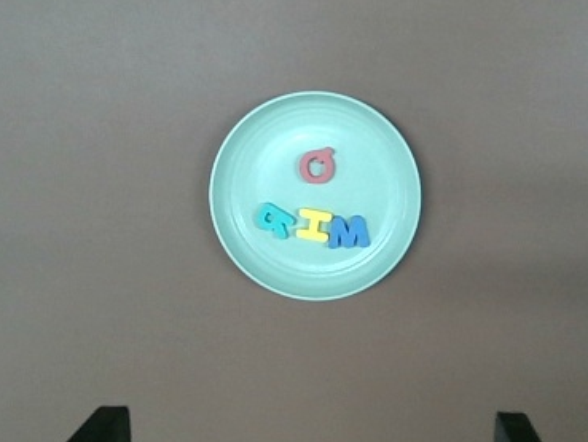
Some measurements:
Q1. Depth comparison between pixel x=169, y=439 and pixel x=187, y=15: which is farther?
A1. pixel x=169, y=439

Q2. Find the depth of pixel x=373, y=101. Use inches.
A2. roughly 23 inches

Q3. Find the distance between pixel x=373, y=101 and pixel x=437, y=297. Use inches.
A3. roughly 8 inches

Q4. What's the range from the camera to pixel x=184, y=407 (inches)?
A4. roughly 26 inches

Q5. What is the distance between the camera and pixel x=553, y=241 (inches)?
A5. roughly 23 inches

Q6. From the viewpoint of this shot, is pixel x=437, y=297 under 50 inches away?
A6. yes

